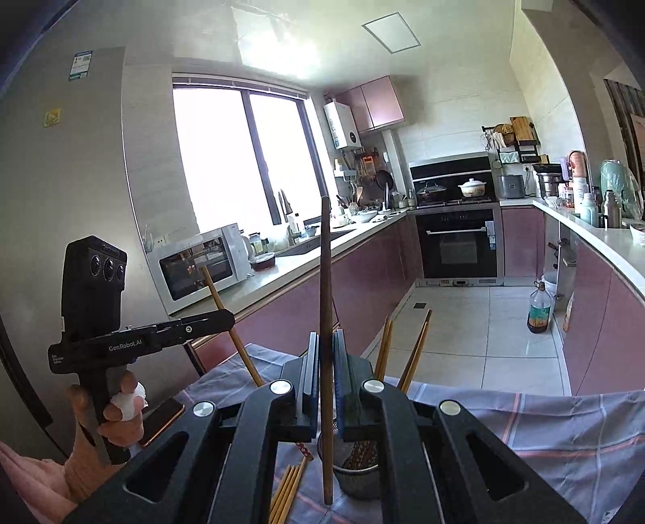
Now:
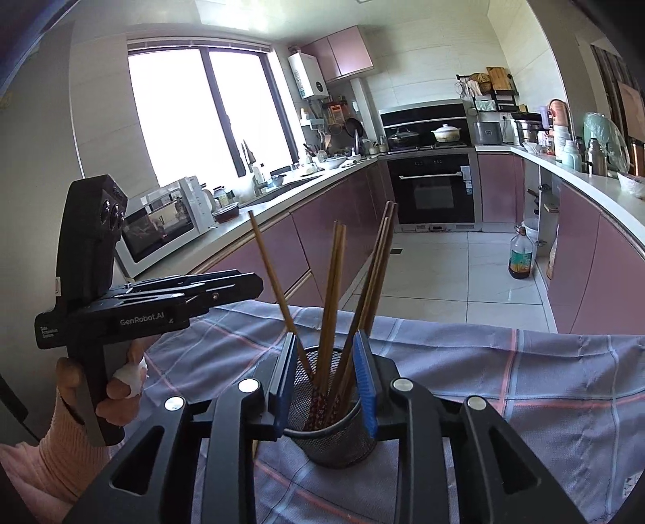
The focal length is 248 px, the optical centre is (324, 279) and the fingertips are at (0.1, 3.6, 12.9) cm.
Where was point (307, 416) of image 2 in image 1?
[347, 459]
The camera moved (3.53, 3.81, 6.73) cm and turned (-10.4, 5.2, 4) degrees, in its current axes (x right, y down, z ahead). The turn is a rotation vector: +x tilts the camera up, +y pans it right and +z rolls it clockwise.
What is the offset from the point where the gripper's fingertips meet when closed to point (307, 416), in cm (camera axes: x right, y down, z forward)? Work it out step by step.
Match in image 1: (347, 459)
Lens distortion: too large to triangulate
Depth ≈ 21.1 cm
Right of the camera ≈ -1.6 cm
Down from the camera ≈ 13.1 cm
Offset = (right, down, depth) − fingertips = (-1.6, 13.1, 21.1) − (0.1, 3.6, 12.9) = (-1.7, 9.5, 8.2) cm
Between the fingers? no
